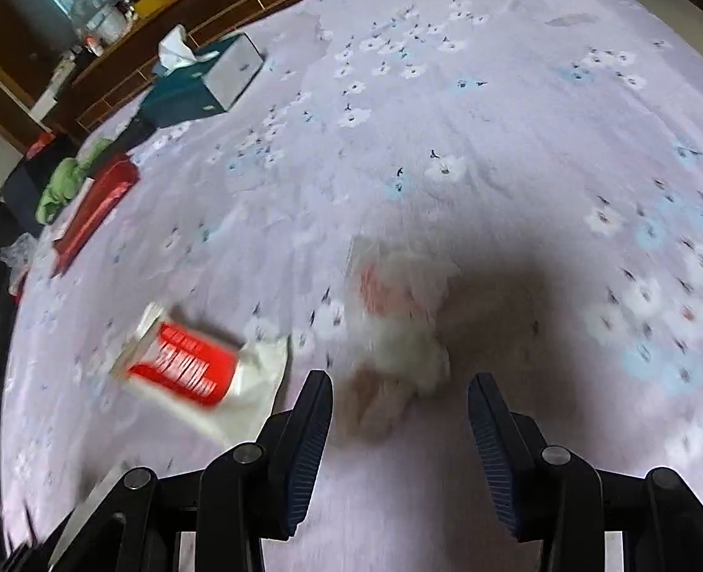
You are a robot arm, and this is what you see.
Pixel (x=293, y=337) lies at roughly 20.6cm from the camera.
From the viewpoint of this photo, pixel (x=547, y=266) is 16.3cm away.
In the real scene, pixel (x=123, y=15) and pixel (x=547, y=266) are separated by 122.4cm, point to point.
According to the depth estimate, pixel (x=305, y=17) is 40.5cm from the camera.
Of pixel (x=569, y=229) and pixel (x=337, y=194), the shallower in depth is pixel (x=569, y=229).
